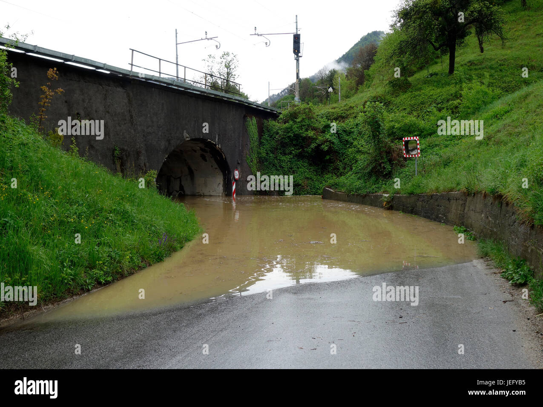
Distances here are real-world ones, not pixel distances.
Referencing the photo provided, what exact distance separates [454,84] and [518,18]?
72.7 ft

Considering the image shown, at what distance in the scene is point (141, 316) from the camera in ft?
16.1

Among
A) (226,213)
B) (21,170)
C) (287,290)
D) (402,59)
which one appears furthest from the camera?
(402,59)

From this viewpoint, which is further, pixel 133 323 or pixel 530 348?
pixel 133 323

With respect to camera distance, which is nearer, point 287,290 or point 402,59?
point 287,290

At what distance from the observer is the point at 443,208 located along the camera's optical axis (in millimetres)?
12796

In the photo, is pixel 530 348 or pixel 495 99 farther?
pixel 495 99

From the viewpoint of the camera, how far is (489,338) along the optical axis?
399cm

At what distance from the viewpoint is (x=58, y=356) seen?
380 cm

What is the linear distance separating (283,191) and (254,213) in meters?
11.7

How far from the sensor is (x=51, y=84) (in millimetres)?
14133

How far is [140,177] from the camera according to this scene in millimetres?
17586

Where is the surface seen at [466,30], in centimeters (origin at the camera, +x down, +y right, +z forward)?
(-1365, 1538, 3065)

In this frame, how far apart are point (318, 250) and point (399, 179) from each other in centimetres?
1121

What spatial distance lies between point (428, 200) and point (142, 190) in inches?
394

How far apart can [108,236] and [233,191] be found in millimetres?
18544

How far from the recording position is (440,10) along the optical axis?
2916 cm

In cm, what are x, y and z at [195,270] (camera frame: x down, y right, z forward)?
(126, -141, 721)

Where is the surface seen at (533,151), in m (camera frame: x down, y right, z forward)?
(-1.03, 5.20, 7.69)

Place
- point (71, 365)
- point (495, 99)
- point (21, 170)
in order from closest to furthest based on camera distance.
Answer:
point (71, 365)
point (21, 170)
point (495, 99)

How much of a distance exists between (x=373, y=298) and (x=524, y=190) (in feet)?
11.1

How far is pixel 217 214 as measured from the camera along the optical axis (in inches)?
662

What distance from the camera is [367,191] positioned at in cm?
2038
